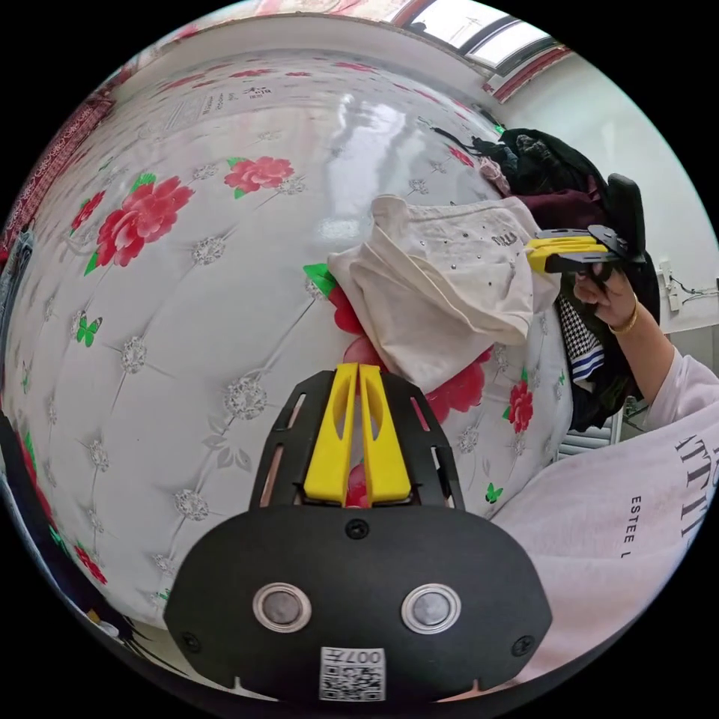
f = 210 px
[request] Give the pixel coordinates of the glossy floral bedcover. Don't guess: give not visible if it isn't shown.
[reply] (187,314)
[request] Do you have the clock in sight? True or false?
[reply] False
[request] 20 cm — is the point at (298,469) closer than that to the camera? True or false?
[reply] True
